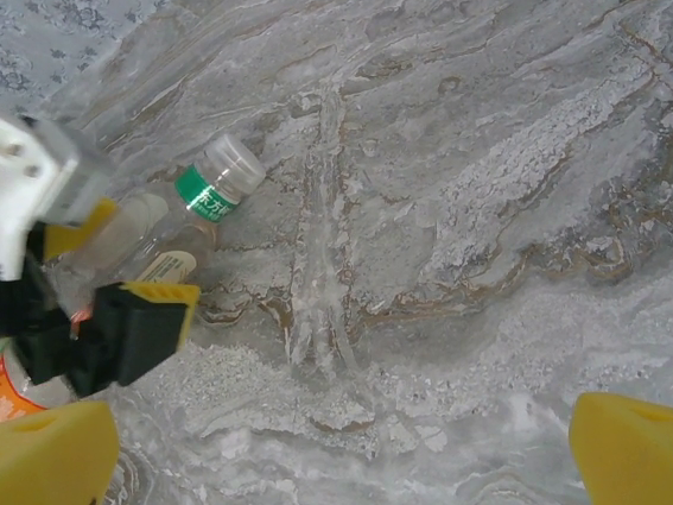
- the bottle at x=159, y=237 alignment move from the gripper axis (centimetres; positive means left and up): 14.1, -7.8
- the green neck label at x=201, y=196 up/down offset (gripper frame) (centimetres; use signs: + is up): -2.6
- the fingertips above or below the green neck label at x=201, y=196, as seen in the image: below
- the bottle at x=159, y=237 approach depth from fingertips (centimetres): 26.2
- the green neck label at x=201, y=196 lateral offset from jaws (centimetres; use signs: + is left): 8.8
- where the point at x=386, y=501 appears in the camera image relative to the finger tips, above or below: below
